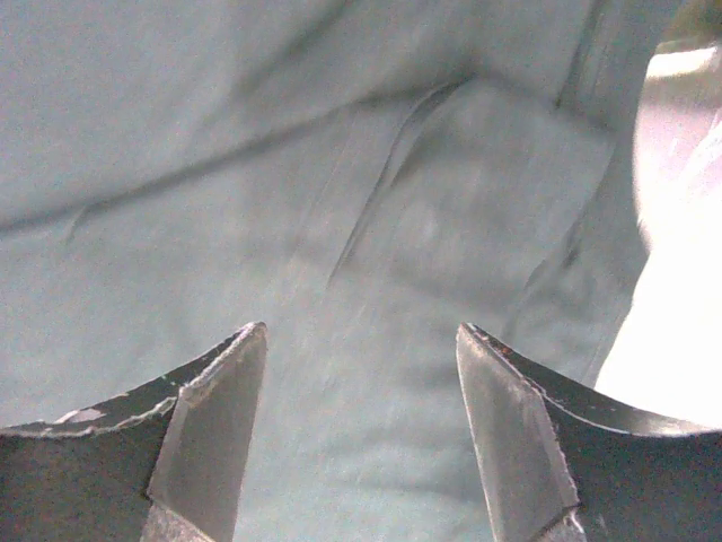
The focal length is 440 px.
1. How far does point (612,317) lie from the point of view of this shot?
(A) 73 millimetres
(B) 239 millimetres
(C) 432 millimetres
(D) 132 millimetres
B
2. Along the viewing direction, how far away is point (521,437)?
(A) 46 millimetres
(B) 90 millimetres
B
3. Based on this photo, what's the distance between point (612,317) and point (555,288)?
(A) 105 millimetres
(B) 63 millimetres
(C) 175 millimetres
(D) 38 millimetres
D
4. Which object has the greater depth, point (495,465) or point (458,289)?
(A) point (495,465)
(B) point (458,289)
B
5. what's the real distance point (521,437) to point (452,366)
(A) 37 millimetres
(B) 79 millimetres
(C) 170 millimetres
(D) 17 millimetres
C
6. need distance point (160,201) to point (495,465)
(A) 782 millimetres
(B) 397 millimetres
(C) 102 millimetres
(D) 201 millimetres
D
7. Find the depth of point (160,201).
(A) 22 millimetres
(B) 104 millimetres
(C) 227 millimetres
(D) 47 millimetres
C
